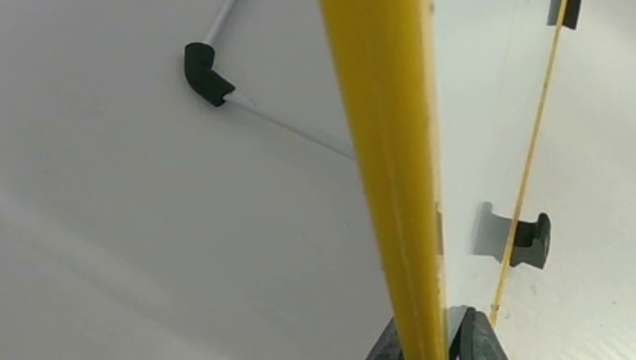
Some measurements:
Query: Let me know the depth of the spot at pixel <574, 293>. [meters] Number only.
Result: 0.308
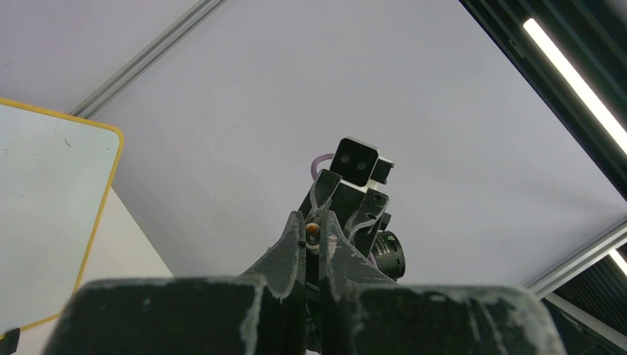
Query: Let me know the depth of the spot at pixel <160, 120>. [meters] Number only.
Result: 0.835
